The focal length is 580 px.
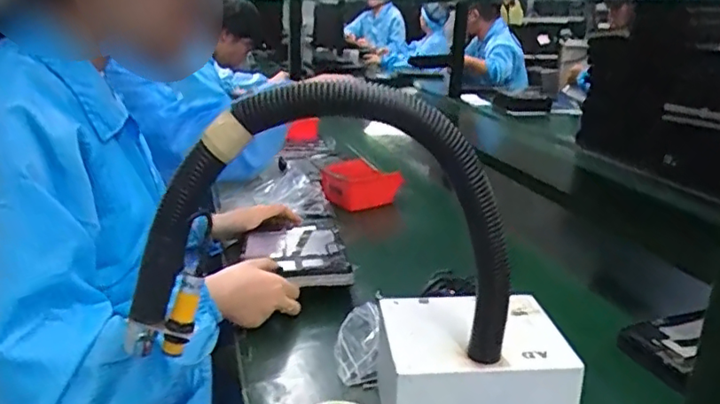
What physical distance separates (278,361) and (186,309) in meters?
0.263

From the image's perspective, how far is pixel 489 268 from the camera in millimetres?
460

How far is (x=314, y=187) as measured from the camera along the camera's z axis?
46.36 inches

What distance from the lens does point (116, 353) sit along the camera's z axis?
2.018 feet

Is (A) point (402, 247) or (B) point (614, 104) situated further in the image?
(B) point (614, 104)

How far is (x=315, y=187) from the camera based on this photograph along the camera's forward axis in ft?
3.864

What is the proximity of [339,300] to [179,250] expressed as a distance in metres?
0.351

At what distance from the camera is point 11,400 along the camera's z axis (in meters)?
0.565

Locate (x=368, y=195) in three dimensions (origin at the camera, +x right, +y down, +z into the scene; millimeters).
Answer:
(17, -13, 1176)

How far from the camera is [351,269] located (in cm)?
78.7

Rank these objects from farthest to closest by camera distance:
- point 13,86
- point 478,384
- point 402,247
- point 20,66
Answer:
point 402,247 > point 20,66 > point 13,86 > point 478,384

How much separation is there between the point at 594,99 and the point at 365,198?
3.100ft

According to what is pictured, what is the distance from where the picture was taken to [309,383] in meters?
0.629

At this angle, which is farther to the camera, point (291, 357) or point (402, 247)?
point (402, 247)

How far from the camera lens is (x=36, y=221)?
0.600m

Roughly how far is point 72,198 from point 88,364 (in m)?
0.177

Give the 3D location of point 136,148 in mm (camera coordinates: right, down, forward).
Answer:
(-287, -69, 747)

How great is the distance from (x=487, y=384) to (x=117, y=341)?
38.8 centimetres

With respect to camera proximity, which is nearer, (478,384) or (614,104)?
(478,384)

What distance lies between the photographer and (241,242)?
3.207ft

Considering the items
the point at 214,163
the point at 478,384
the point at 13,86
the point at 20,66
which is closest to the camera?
the point at 214,163

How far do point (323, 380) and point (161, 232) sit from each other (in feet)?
0.884

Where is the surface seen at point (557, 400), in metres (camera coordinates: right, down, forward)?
(0.164, 0.165, 0.485)
